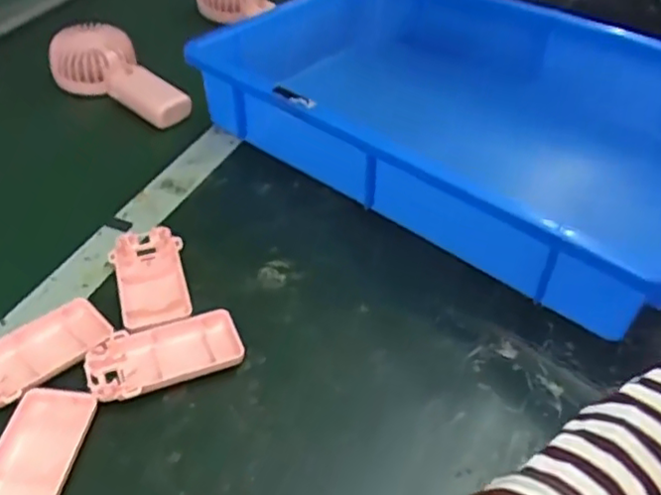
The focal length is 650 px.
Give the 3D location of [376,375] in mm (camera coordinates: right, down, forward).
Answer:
(30, 82, 422)

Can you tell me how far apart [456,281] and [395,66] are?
368mm

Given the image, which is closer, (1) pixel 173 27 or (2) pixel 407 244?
(2) pixel 407 244

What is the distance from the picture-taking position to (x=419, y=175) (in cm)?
45.8

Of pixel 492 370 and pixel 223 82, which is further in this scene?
pixel 223 82

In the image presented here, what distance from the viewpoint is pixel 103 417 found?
39.3 cm

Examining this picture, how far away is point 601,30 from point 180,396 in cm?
53.7

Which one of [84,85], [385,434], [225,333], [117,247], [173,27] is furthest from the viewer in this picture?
[173,27]

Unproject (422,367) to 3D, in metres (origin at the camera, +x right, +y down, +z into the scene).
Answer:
(0.060, 0.078, 0.429)

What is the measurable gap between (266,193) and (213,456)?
0.811 feet

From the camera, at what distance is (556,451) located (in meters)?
0.291

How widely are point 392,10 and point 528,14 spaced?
14.5 centimetres

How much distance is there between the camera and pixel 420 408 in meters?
0.408

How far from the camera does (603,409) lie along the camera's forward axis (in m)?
0.313

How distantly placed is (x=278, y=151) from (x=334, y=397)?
0.844ft

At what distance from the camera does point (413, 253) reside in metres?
0.513

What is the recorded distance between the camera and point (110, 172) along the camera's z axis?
69.9cm

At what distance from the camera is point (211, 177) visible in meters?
0.577

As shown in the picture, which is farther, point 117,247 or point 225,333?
point 117,247

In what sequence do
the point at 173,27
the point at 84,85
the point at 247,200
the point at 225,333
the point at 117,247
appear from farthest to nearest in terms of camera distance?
the point at 173,27 > the point at 84,85 > the point at 247,200 > the point at 117,247 > the point at 225,333

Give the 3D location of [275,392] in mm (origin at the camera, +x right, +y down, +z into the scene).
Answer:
(-34, 91, 408)

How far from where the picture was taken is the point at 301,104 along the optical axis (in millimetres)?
507

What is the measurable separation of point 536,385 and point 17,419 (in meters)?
0.318
